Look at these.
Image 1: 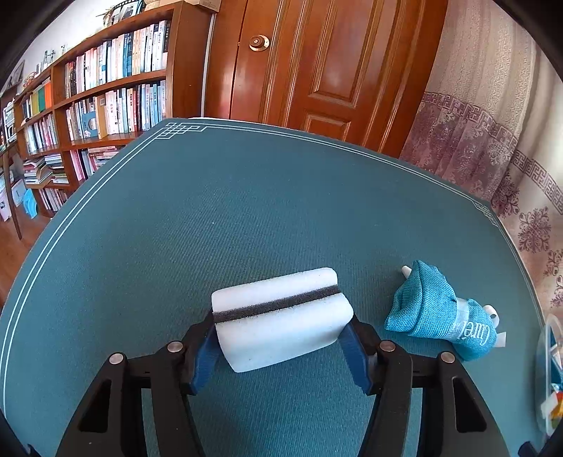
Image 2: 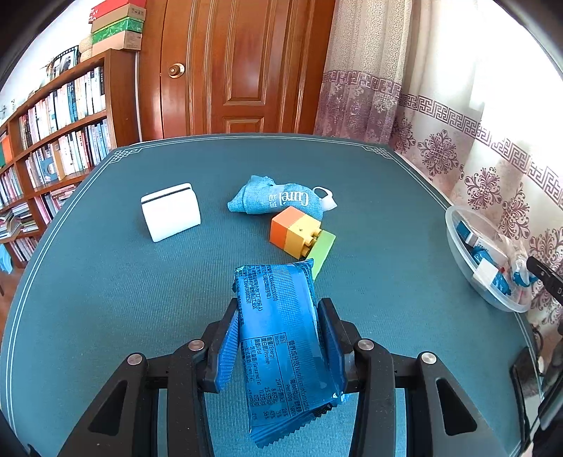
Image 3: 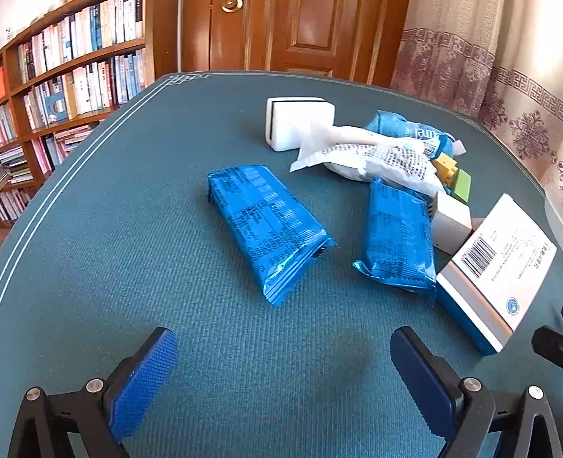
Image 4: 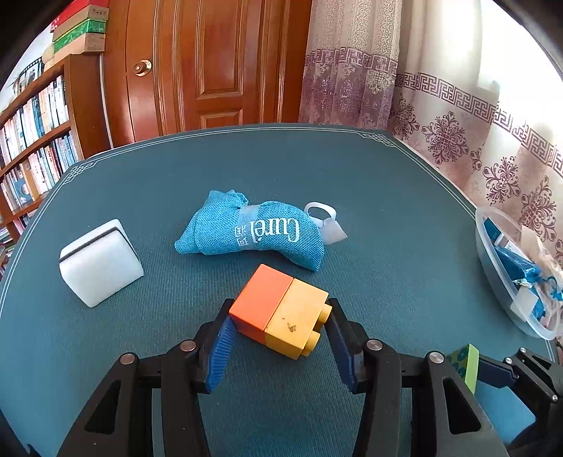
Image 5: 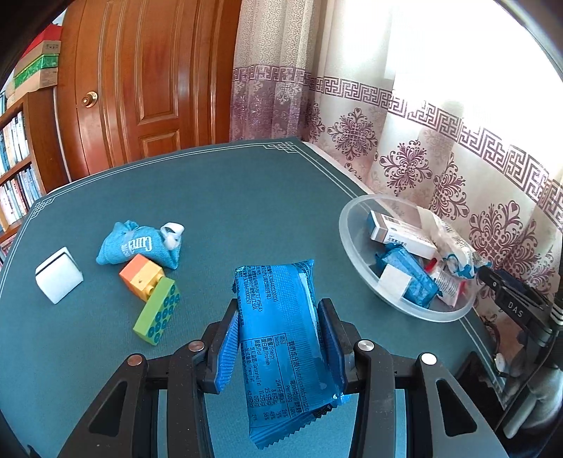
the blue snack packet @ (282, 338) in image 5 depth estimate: 4 inches
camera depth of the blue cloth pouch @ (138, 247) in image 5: 7 inches
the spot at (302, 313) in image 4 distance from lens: 4 inches
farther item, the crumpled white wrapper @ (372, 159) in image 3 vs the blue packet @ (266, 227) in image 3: the crumpled white wrapper
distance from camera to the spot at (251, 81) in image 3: 16 inches
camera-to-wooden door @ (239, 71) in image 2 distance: 27 inches
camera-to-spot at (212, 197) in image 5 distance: 13 inches
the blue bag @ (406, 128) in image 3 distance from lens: 9 inches
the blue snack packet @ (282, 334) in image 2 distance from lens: 4 inches
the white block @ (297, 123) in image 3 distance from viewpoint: 9 inches
